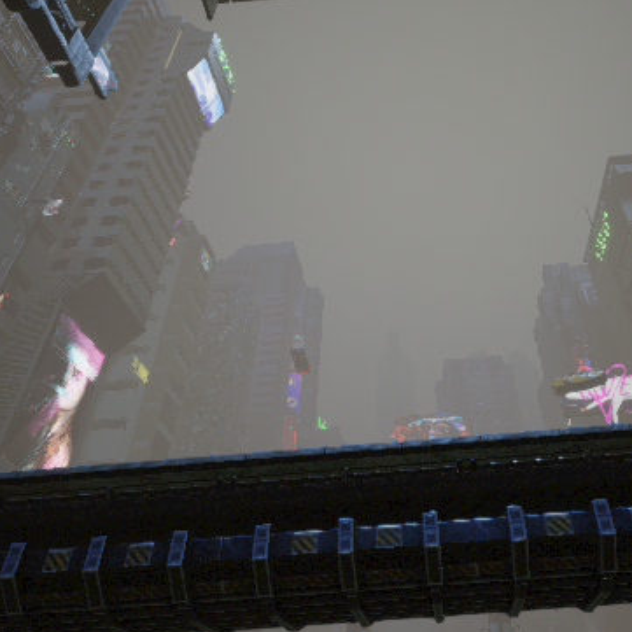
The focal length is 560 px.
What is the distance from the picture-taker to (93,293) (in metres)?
56.9

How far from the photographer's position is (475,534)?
8.40m

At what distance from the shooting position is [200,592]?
9.22 metres

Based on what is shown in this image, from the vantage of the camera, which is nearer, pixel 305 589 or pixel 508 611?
pixel 305 589

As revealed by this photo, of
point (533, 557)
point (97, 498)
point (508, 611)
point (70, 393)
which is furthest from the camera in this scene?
point (70, 393)

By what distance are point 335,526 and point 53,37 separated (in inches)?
633

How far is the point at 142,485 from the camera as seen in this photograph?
10.4 meters

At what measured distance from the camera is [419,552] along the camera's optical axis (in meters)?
8.94

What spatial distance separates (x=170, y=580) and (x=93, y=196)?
61.1 metres

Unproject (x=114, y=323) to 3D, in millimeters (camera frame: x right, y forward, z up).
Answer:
(-19376, 60261, -778)

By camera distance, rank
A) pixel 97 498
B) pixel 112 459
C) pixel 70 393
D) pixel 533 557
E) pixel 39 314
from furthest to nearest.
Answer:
1. pixel 112 459
2. pixel 70 393
3. pixel 39 314
4. pixel 97 498
5. pixel 533 557

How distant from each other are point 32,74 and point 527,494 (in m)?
58.6

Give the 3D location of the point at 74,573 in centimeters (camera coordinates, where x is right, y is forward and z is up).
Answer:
(-375, 974, -415)

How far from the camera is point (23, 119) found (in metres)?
55.1

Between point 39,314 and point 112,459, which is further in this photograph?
point 112,459

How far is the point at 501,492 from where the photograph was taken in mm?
8576

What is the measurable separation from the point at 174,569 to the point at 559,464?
20.6ft

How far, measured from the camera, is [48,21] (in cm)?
1726

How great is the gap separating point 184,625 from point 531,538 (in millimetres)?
6158

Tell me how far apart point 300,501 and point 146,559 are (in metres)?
2.56

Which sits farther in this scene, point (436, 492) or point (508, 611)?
point (508, 611)

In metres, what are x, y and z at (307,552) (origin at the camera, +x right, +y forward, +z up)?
(-0.06, 8.87, -3.71)

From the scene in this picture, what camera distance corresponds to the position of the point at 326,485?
9.21 m
